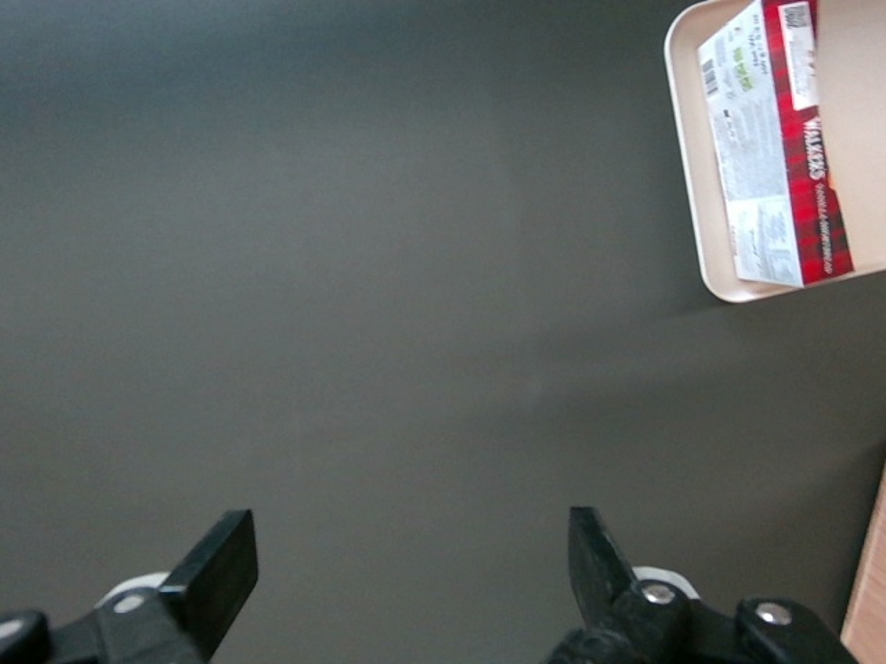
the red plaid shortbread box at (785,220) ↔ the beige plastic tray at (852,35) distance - 21 cm
